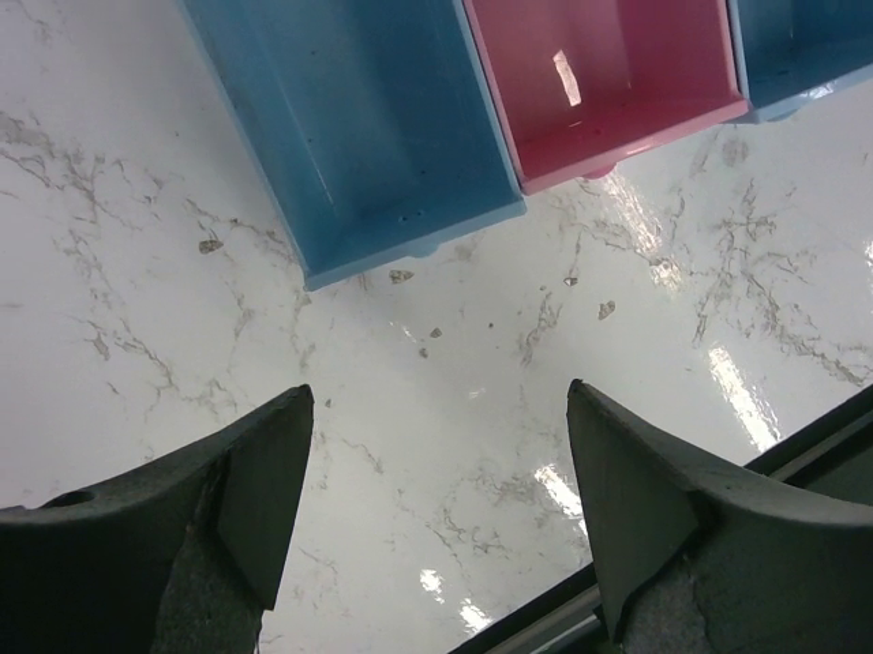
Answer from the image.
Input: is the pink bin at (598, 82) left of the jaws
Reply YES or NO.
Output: NO
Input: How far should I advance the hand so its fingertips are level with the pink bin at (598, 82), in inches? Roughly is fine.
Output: Around 6 inches to go.
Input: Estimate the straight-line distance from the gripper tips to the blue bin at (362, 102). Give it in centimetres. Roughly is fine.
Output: The blue bin at (362, 102) is 14 centimetres away.
